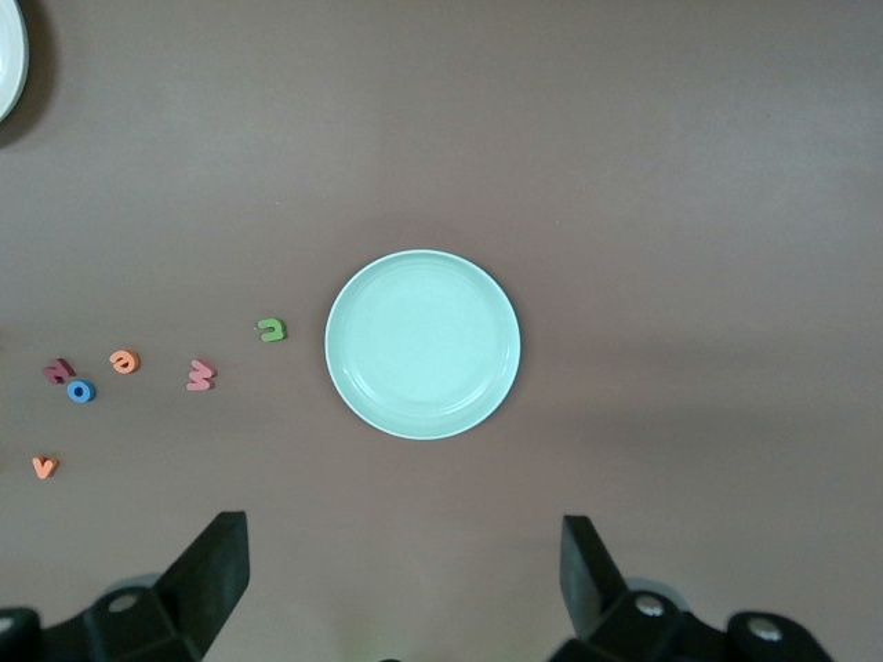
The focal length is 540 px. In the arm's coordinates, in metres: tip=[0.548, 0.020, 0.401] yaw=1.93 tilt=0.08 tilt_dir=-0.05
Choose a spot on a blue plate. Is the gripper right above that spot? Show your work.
Blue plate: pixel (421, 331)
Where the gripper would land: (442, 318)
Gap right in the picture: about -0.022 m
Gap up in the picture: about -0.014 m
Picture right, in the arm's axes = (cos(yaw), sin(yaw)) = (cos(1.93), sin(1.93)) = (-0.352, 0.936)
Picture up, in the arm's axes = (-sin(yaw), cos(yaw)) = (-0.936, -0.352)
Move = gap right * picture right + gap up * picture up = -0.022 * (-0.352, 0.936) + (-0.014) * (-0.936, -0.352) = (0.021, -0.016) m
Target = tip + move = (0.548, 0.020) + (0.021, -0.016) = (0.569, 0.004) m
Length of the move = sqrt(0.021^2 + (-0.016)^2) = 0.026 m
Lined up (within 0.02 m)? 0.026 >= 0.02, so no
